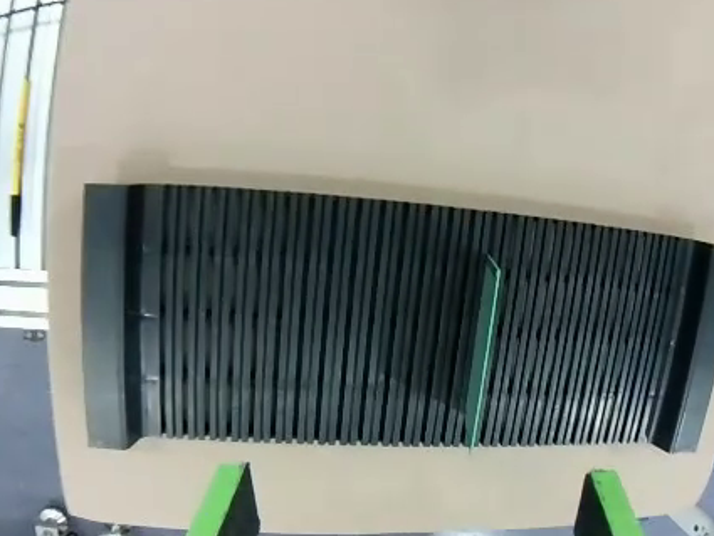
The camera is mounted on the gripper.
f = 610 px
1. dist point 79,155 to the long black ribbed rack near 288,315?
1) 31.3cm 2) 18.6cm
2) 18.6cm
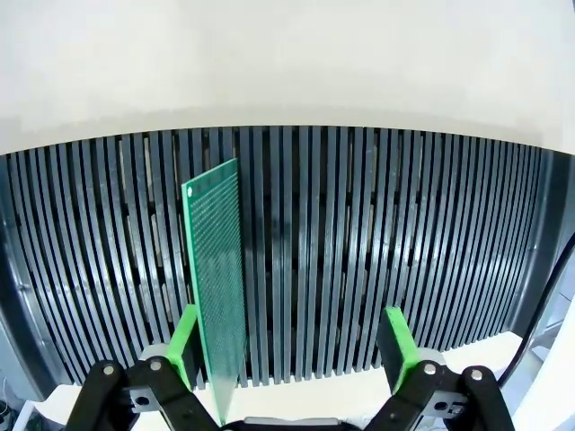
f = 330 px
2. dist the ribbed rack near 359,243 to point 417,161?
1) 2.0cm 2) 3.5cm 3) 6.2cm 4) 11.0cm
3) 6.2cm
